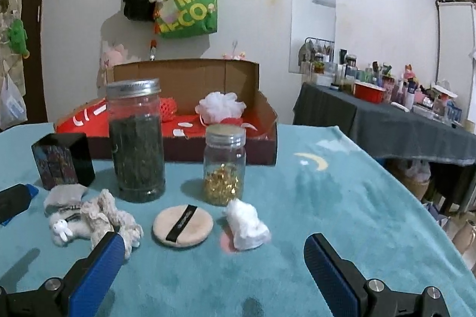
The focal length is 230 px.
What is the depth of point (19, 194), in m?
0.118
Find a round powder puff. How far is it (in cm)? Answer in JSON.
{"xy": [199, 226], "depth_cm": 19.4}
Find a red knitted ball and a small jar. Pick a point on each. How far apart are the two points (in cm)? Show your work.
Red knitted ball: pixel (167, 103), depth ≈ 47.9 cm
Small jar: pixel (224, 151), depth ≈ 22.0 cm
Difference across the image ≈ 16.4 cm
Depth difference = 47.9 − 22.0 = 25.9 cm
Distance = √(difference across the image² + depth difference²) = √(16.4² + 25.9²) = 30.7 cm
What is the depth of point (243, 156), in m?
0.233
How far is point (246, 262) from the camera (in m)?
0.173
